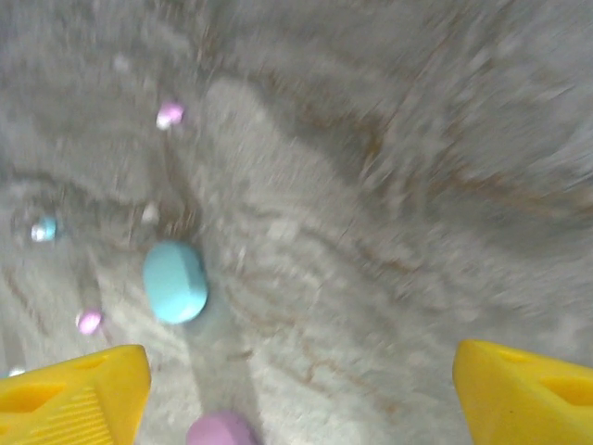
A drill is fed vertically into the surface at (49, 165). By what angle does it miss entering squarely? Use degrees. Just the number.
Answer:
0
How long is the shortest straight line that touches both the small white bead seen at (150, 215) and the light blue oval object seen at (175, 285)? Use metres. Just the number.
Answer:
0.04
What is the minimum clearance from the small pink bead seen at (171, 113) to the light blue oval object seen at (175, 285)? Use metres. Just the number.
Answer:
0.11
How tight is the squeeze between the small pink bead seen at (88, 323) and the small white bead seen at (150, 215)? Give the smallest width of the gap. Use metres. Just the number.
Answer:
0.09
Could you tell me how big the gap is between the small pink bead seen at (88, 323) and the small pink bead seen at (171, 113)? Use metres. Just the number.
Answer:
0.17
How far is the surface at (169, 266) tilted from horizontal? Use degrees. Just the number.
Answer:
4
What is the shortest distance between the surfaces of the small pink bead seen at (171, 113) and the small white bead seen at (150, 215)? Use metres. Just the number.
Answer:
0.07
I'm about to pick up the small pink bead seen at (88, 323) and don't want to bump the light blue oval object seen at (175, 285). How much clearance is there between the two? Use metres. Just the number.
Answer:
0.08
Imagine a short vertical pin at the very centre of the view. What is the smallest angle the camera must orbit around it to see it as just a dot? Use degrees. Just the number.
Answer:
28
